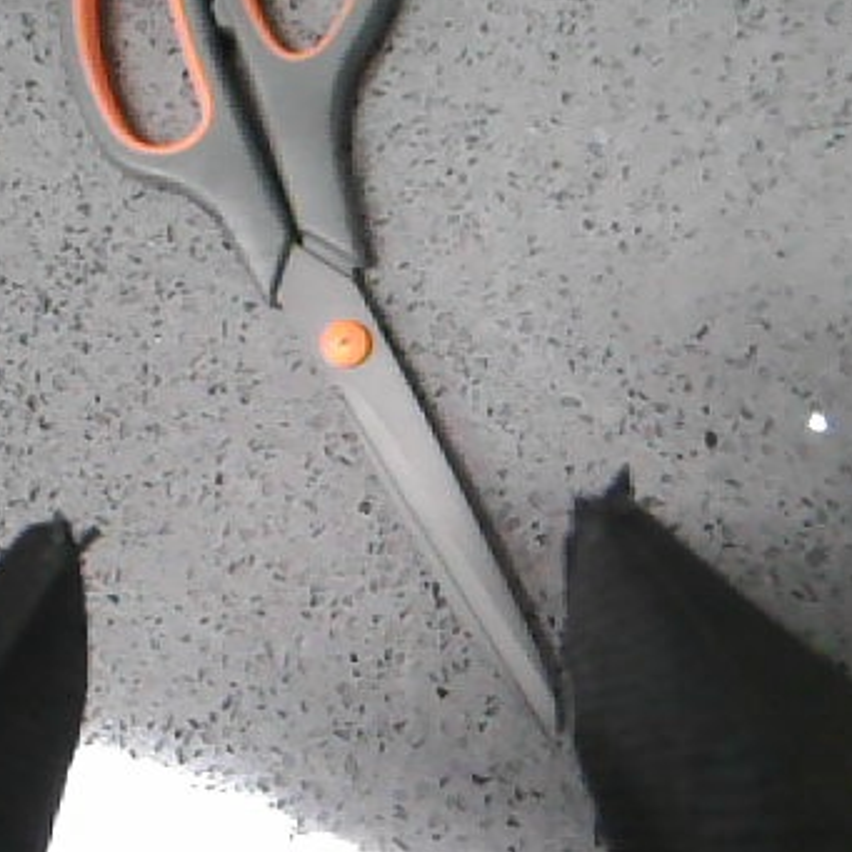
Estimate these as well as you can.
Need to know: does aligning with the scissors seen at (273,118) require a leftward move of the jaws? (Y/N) Y
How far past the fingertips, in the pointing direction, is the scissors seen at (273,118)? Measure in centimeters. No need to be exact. 16
